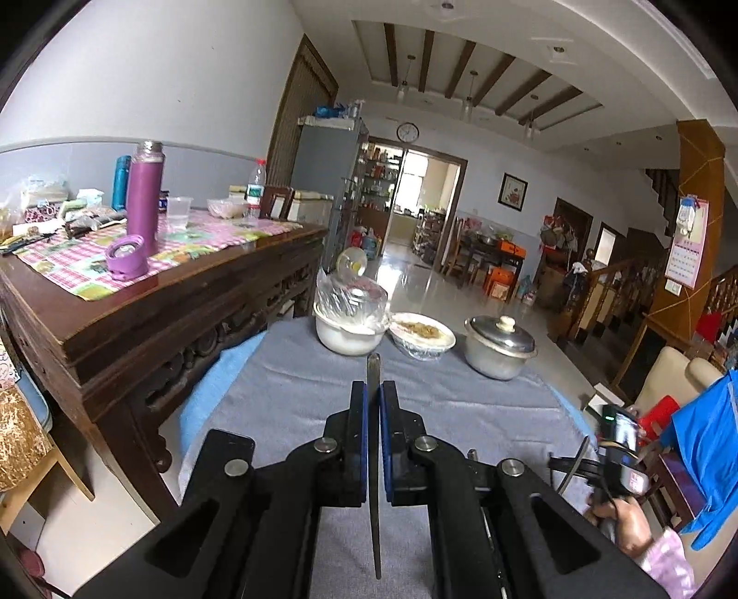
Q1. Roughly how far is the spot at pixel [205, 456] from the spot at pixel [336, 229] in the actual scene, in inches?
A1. 113 in

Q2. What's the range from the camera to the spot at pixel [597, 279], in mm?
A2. 2422 mm

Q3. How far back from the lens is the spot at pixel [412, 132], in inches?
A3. 155 in

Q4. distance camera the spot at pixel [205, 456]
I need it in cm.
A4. 30 cm

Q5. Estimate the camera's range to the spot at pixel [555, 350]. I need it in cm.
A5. 264 cm

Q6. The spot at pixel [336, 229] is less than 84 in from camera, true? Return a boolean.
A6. False

